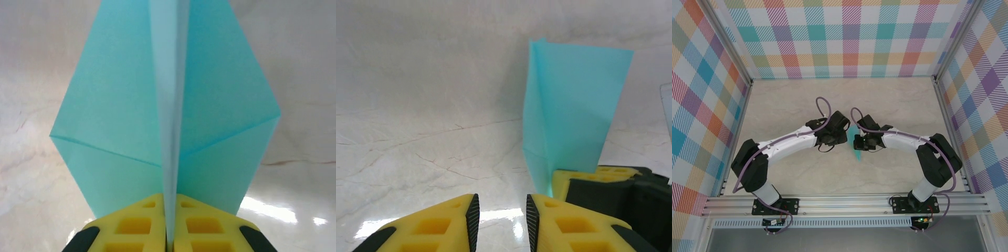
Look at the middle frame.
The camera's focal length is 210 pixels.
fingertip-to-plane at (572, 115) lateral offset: 6 cm to the right
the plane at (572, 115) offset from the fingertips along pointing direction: 9 cm
